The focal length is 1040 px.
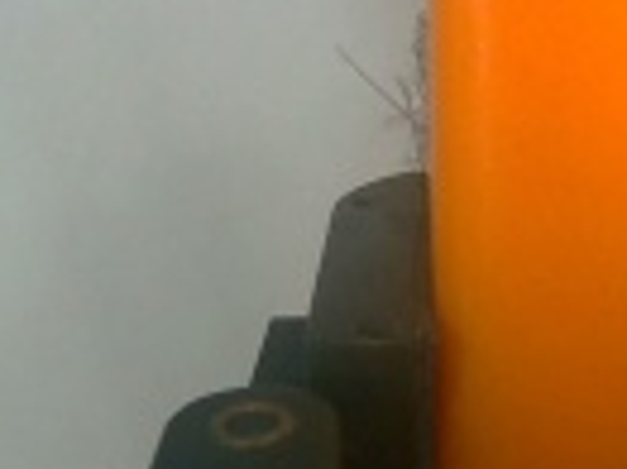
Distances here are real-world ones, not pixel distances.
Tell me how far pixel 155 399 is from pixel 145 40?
7.0cm

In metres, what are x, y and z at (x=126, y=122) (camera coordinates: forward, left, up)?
(0.209, 0.035, 0.022)

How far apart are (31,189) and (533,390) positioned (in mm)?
157

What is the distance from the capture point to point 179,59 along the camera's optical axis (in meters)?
0.21

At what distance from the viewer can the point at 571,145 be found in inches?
2.96

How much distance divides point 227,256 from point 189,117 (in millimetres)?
28

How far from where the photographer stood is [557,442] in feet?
0.24

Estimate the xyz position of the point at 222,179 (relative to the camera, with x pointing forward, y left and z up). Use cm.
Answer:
(20.1, 1.6, 1.0)

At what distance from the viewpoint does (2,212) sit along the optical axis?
0.21m

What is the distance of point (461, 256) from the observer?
0.08 metres

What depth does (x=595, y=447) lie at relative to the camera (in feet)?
0.24

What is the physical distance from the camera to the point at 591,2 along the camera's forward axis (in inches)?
2.96

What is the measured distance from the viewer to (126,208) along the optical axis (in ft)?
0.68

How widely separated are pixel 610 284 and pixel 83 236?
149 millimetres

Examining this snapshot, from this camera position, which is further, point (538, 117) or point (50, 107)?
point (50, 107)

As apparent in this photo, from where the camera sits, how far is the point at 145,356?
20.0cm

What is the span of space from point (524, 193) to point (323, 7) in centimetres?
13.2

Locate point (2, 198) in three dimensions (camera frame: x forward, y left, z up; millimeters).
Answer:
(215, 60, 7)

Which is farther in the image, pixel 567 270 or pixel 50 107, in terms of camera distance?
pixel 50 107
